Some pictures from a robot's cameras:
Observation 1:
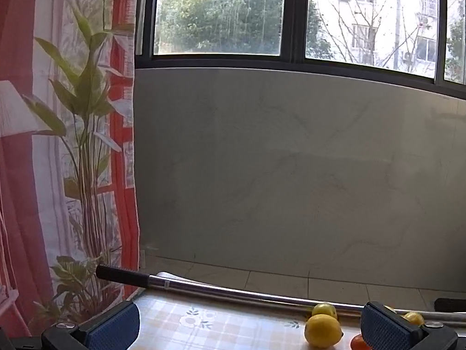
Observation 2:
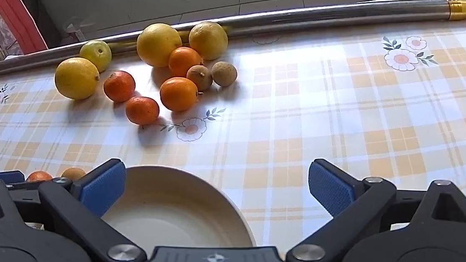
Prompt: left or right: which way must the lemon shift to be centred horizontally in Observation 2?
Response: right

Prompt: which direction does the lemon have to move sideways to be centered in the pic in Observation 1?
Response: left

